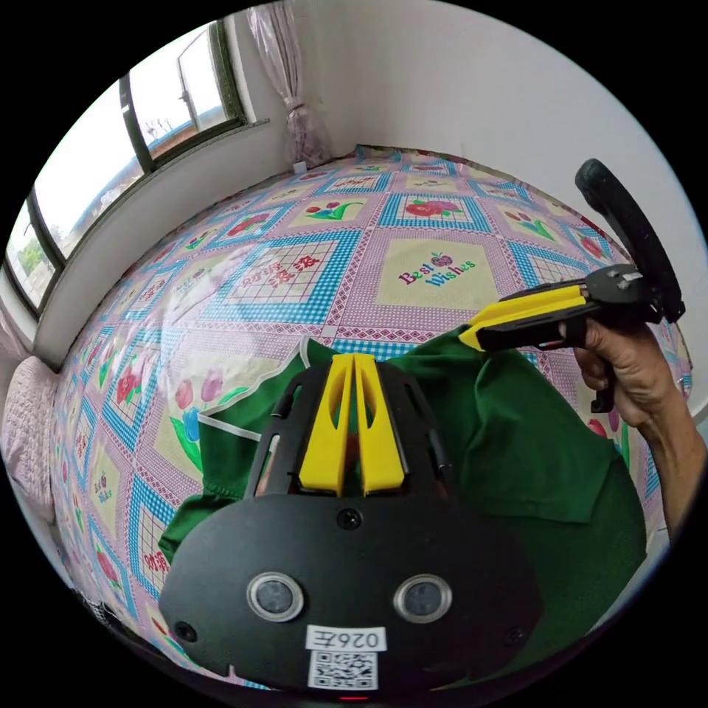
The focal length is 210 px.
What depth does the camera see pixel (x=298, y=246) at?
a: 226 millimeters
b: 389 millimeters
b
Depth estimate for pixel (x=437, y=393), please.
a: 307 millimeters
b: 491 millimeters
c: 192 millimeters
c
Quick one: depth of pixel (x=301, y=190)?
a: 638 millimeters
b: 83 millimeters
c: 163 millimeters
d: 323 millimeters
a
